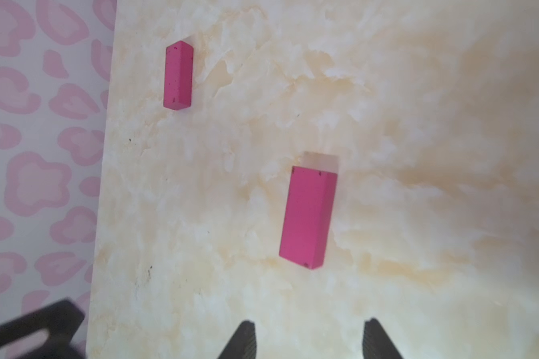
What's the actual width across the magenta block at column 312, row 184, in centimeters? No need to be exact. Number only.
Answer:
3
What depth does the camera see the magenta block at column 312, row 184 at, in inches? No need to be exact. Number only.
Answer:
7
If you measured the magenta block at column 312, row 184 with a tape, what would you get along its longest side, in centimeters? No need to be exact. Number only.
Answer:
6
